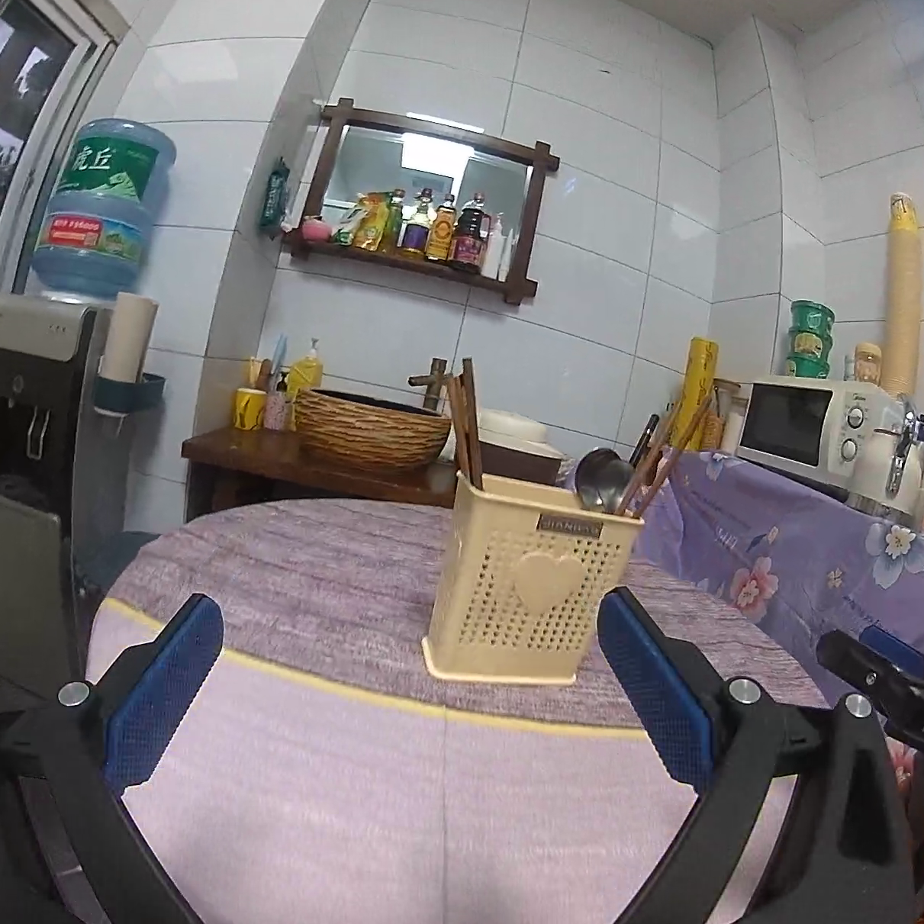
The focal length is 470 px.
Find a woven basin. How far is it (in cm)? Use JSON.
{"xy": [368, 433], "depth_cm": 97.9}
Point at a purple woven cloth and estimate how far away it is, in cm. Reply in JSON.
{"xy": [800, 563], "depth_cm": 66.7}
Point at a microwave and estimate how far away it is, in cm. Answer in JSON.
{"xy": [805, 429], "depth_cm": 82.6}
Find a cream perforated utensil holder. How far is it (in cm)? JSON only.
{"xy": [529, 563], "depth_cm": 31.9}
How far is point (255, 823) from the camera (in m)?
0.170
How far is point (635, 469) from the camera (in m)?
0.362
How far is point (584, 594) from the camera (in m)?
0.333
